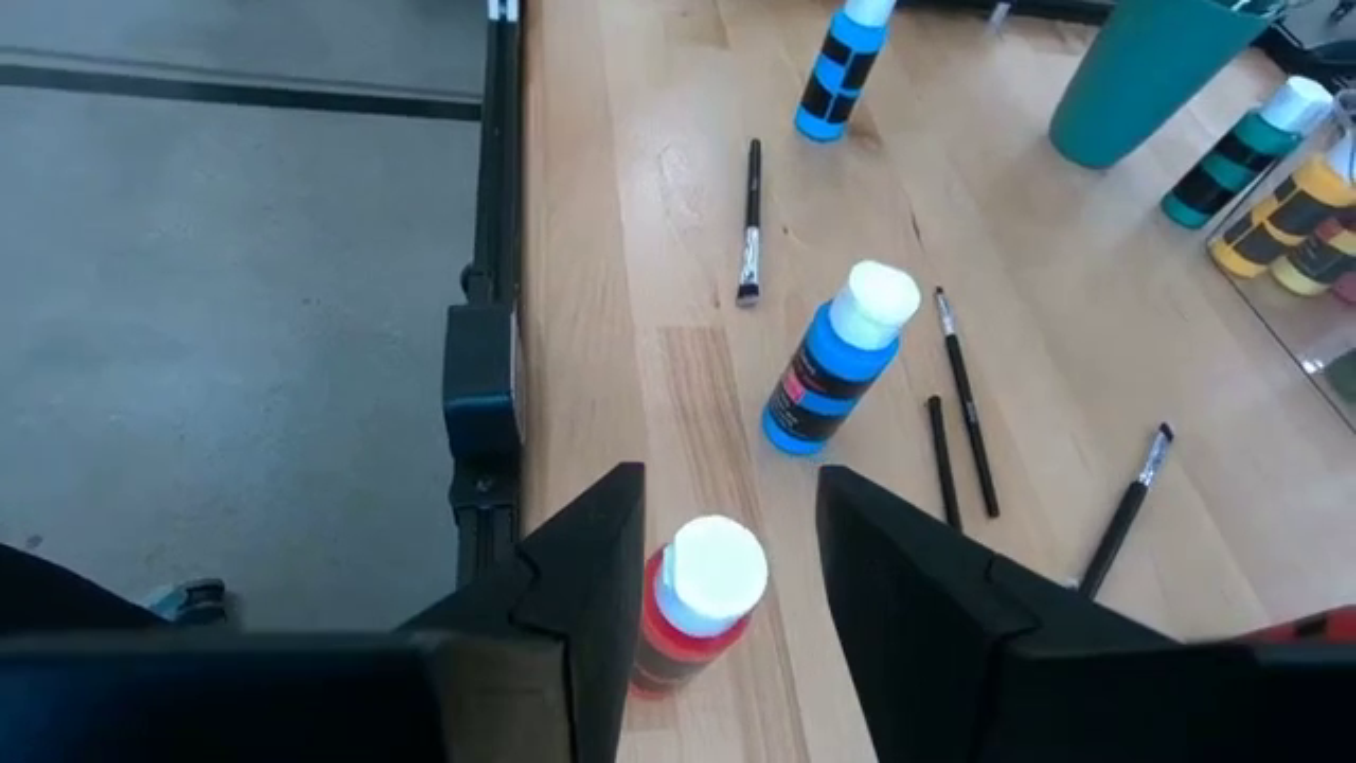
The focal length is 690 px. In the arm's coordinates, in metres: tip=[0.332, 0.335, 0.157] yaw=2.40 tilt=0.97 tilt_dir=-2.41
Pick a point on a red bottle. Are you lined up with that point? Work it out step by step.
Red bottle: pixel (693, 605)
Going straight down, the gripper lands at: (666, 640)
Offset right in the image: about 0.004 m
Offset up in the image: about 0.004 m
Image right, in the arm's axes = (cos(yaw), sin(yaw)) = (cos(2.40), sin(2.40)) = (-0.737, 0.675)
Image up, in the arm's axes = (-sin(yaw), cos(yaw)) = (-0.675, -0.737)
Move = offset right * image right + offset up * image up = 0.004 * (-0.737, 0.675) + 0.004 * (-0.675, -0.737) = (-0.006, 0.000) m
Target = tip + move = (0.332, 0.335) + (-0.006, 0.000) = (0.326, 0.335) m
Length of the move = sqrt((-0.006)^2 + 0.000^2) = 0.006 m
Lined up (within 0.02 m)? 0.006 < 0.02, so yes
